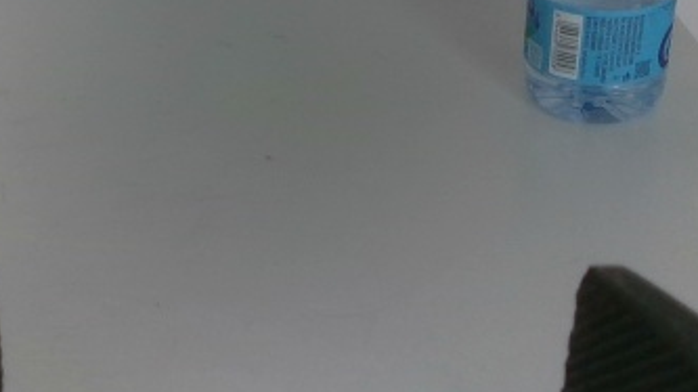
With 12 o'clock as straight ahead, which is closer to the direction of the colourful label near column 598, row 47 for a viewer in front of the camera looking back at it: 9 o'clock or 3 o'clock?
9 o'clock.

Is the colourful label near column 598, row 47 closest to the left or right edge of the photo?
Right.

